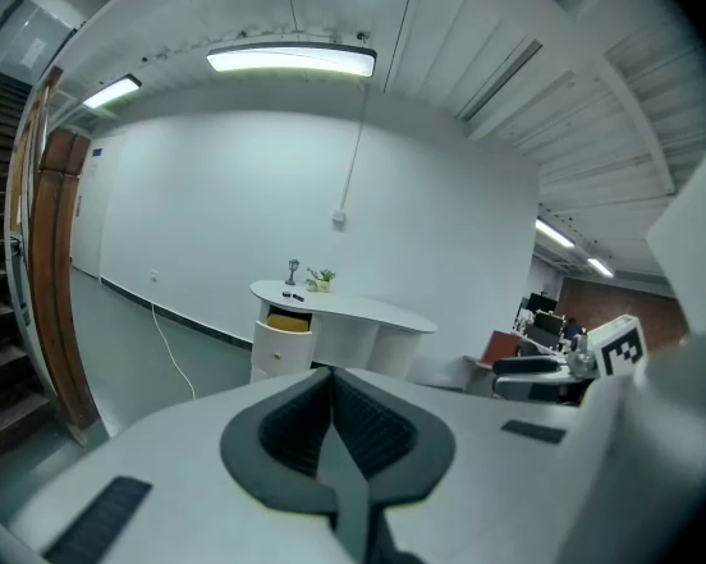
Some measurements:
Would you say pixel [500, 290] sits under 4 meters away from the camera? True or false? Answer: True
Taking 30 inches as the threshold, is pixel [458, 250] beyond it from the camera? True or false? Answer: True
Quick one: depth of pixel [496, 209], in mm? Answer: 1560 millimeters.
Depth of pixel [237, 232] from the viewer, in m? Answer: I'd estimate 1.449 meters.
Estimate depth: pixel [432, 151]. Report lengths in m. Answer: Close to 1.455 meters.
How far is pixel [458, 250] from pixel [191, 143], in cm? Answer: That's roughly 278.2 centimeters.
